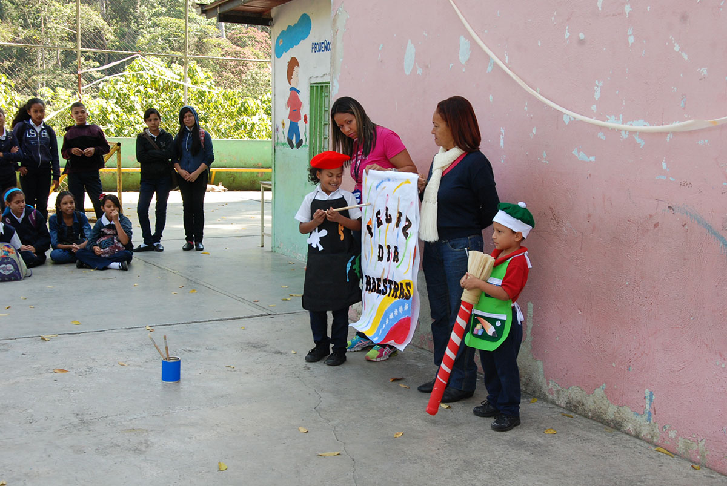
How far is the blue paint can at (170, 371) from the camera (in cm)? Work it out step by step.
Opposite edges: (171, 356), (171, 382)
Actual size ≈ 16.9 cm
Size in the image = 382 - 356 = 26 px
Focal length ≈ 720 px
Depth = focal length × actual size / size in the image = 720 × 16.9 / 26 = 468.0 cm
